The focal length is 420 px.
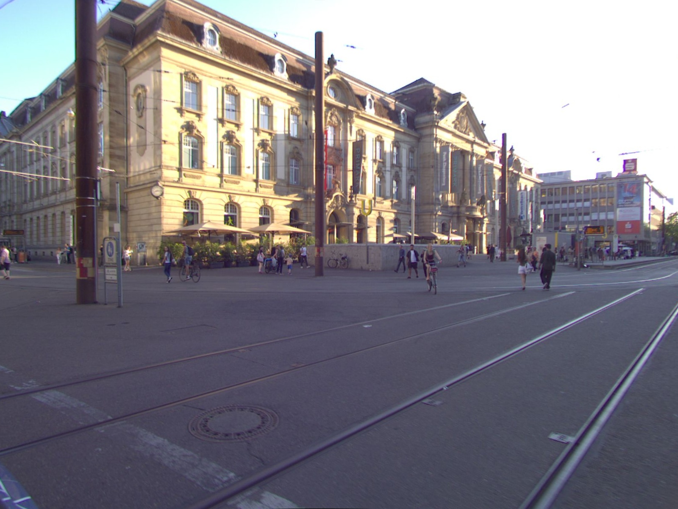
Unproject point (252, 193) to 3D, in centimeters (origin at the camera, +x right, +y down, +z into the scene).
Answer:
(-783, -534, 3800)

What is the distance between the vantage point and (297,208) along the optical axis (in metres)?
42.8

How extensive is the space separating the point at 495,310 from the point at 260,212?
31.2 meters

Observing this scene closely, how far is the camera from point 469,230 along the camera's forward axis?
217ft

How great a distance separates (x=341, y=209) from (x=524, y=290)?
30905 millimetres

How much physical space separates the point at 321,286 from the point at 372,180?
1417 inches

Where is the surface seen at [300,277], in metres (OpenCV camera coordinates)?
(-2.12, 1.21, 23.09)

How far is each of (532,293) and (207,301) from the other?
11.4m

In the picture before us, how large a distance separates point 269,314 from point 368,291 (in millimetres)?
6743

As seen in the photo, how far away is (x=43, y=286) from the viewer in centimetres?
1747

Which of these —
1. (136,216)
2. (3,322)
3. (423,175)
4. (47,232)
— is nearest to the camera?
(3,322)

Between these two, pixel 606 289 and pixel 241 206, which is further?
pixel 241 206

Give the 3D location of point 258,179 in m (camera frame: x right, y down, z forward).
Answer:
(-7.47, -6.73, 38.81)

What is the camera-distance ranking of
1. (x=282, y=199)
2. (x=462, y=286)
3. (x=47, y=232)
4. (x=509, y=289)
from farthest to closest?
(x=47, y=232), (x=282, y=199), (x=462, y=286), (x=509, y=289)

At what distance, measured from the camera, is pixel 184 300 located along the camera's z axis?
12176 millimetres

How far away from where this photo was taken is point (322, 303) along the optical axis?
470 inches

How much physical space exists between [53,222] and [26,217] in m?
11.6

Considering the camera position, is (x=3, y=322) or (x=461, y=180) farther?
(x=461, y=180)

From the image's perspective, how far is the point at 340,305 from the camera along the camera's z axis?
1154 centimetres

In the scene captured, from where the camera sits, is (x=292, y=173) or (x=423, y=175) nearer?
(x=292, y=173)

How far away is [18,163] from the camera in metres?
56.9

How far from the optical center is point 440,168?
59.4 m

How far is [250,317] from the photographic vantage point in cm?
938
